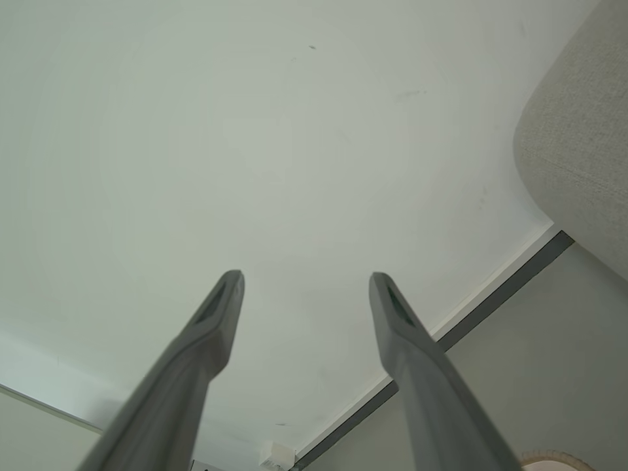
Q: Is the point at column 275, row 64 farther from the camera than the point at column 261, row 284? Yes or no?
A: no
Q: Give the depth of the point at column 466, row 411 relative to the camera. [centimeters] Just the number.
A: 6.0
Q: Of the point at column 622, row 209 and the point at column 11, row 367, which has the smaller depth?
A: point at column 622, row 209
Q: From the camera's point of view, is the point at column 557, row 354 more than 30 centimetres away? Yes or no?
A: yes
